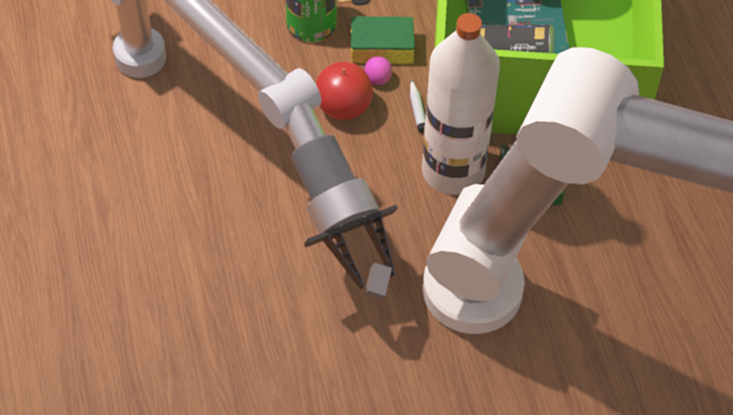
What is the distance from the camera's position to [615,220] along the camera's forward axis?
2.122 m

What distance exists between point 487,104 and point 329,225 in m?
0.255

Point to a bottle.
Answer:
[460,108]

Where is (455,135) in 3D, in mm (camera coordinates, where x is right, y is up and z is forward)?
(116, 94, 2027)

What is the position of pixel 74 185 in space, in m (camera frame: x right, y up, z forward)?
(-0.400, 0.030, 2.140)

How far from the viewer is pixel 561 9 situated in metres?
2.289

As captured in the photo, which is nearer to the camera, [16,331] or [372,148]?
[16,331]

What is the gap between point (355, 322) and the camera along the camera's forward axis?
2.028 meters

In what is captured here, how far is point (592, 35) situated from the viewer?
2.297 meters

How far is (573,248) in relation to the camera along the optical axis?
2096mm

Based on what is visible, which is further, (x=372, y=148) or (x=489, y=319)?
(x=372, y=148)

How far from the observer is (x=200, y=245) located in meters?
2.089

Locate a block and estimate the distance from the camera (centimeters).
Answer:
(378,281), 195.3 centimeters

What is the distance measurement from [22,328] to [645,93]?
88.1 cm

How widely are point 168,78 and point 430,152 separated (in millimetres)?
418

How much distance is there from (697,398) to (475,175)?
417 mm

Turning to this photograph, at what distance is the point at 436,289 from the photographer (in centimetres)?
201.7

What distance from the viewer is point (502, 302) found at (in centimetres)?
200.8

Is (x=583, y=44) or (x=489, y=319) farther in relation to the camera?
(x=583, y=44)
